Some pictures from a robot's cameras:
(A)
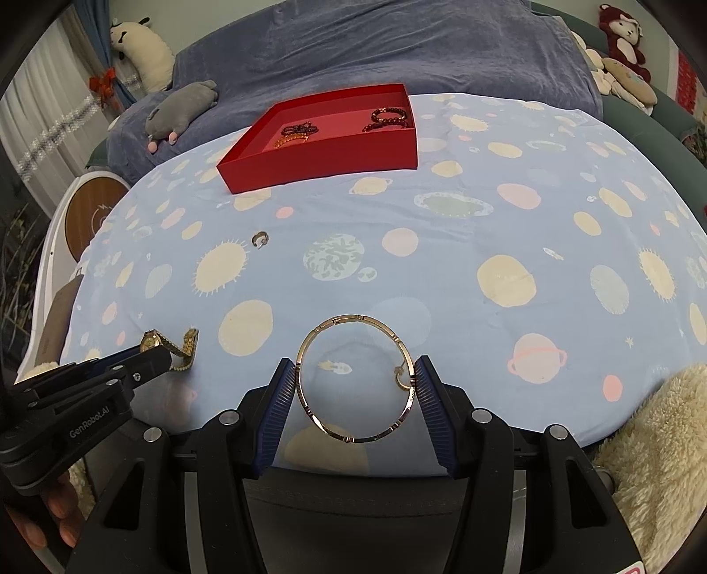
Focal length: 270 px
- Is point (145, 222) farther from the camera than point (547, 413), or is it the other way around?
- point (145, 222)
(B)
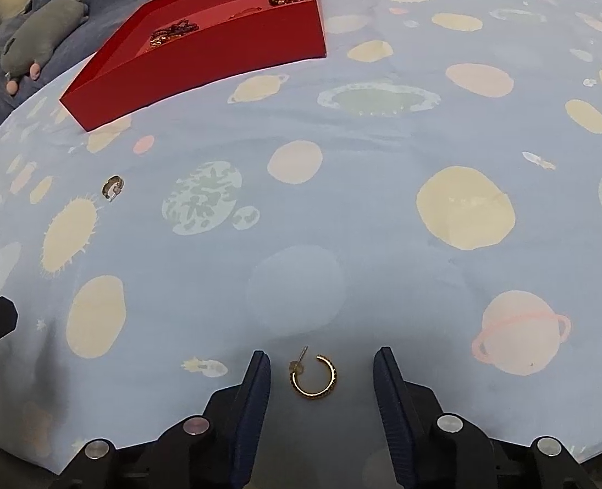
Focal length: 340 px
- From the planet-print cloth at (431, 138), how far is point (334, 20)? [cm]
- 19.2 centimetres
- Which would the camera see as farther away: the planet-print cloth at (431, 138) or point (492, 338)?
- the planet-print cloth at (431, 138)
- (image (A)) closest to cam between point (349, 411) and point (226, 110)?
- point (349, 411)
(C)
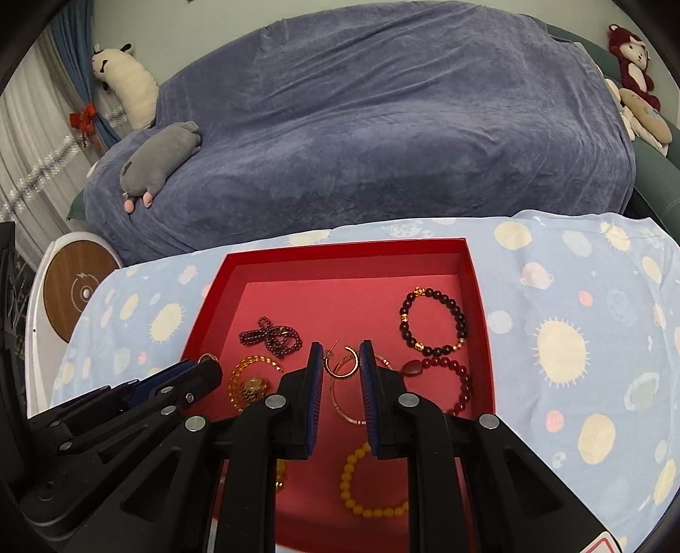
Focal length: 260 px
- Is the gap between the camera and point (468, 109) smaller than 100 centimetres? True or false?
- true
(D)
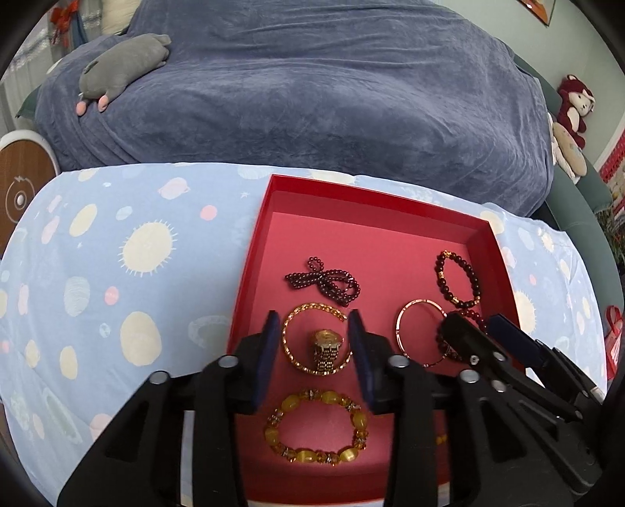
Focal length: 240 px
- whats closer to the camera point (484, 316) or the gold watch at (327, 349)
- the gold watch at (327, 349)
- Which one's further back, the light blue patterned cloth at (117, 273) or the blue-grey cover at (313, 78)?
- the blue-grey cover
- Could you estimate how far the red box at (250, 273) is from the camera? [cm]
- 16.6 centimetres
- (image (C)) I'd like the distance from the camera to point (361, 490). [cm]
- 14.6 centimetres
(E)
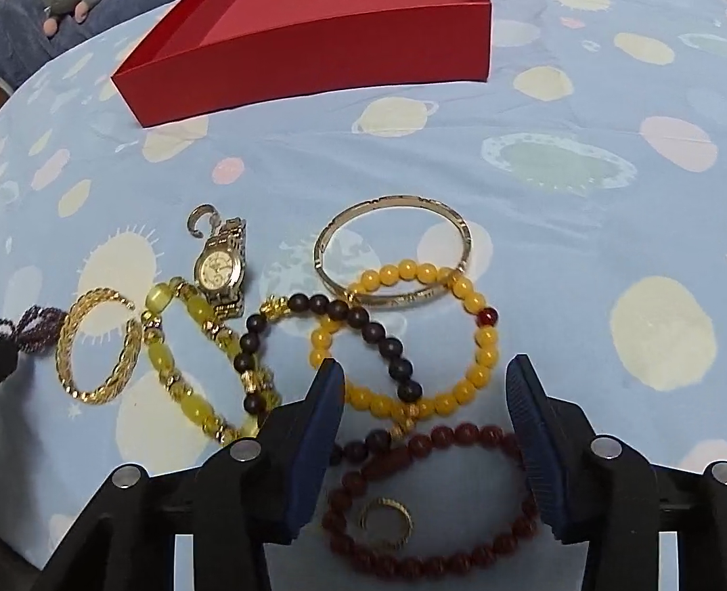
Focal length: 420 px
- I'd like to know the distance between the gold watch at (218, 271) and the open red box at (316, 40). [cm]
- 13.3 centimetres
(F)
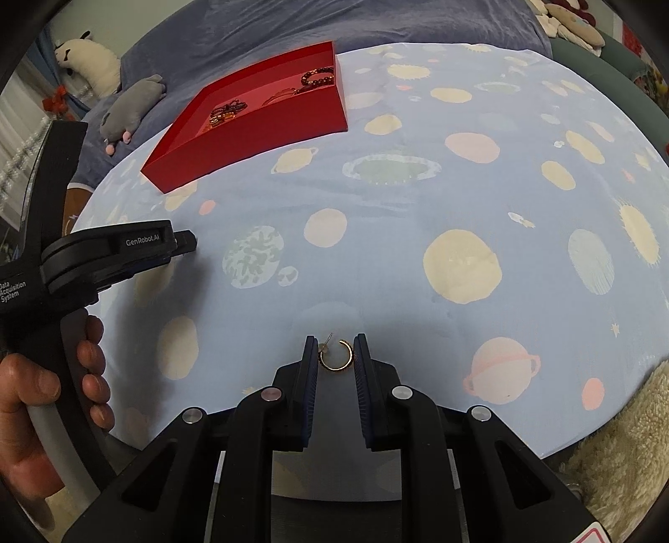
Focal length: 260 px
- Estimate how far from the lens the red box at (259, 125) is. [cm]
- 20.0 centimetres
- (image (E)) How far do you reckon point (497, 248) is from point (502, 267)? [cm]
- 0.9 centimetres
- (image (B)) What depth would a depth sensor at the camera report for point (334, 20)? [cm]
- 27.2 centimetres
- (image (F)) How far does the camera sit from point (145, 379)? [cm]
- 15.7 centimetres
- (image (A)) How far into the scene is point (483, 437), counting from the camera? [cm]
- 6.5 centimetres
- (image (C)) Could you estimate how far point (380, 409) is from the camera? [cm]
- 7.5 centimetres
